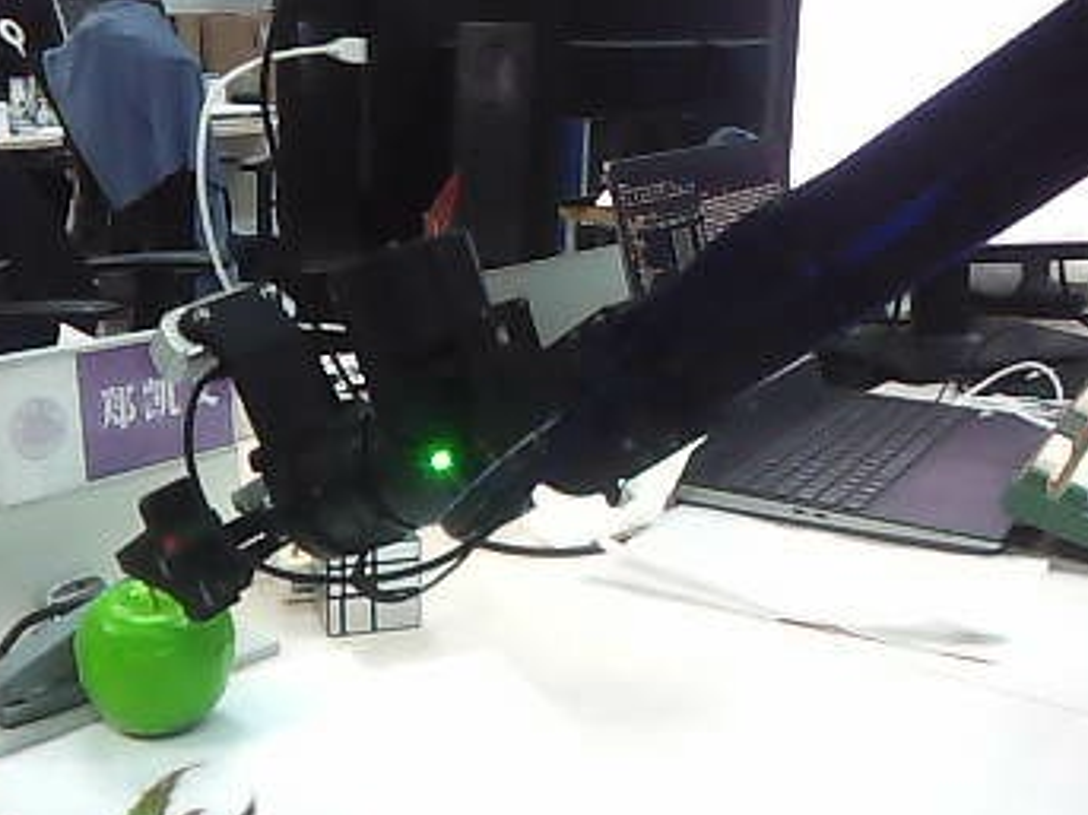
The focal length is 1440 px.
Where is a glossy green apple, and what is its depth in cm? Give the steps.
Location: (150, 667)
Edge pixels: (78, 636), (224, 690)
Size in the image = sqrt((224 - 78)^2 + (690 - 636)^2) = 156 px
Real size: about 7.7 cm
Distance = focal length * real size / size in the image = 1440 * 7.7 / 156 = 71.1 cm
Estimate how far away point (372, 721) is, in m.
0.757
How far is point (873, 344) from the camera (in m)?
1.576
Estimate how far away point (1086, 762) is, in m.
0.719
